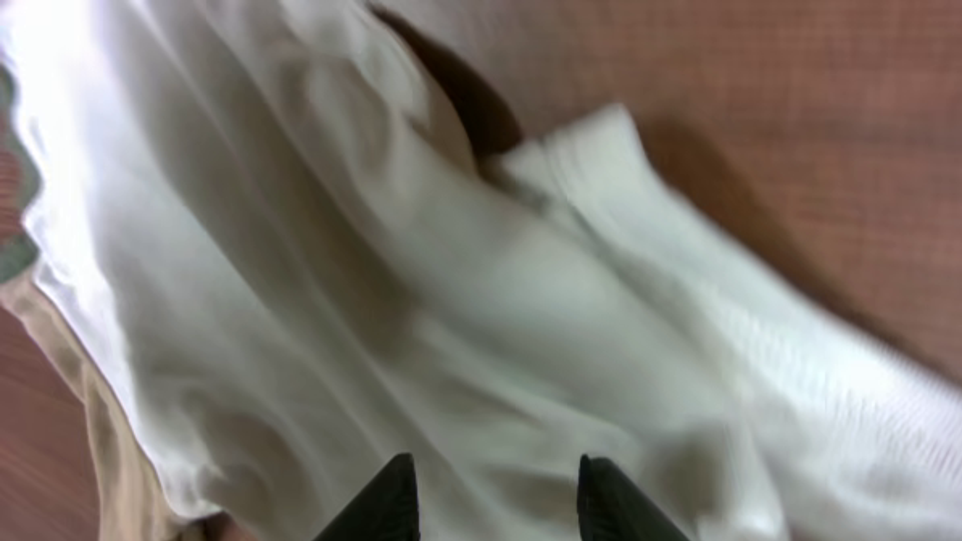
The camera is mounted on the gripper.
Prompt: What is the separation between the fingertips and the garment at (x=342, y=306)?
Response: The gap from the gripper tips to the garment at (x=342, y=306) is around 2.8 inches.

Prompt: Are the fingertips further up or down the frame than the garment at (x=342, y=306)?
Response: In the frame, the fingertips appear further down.

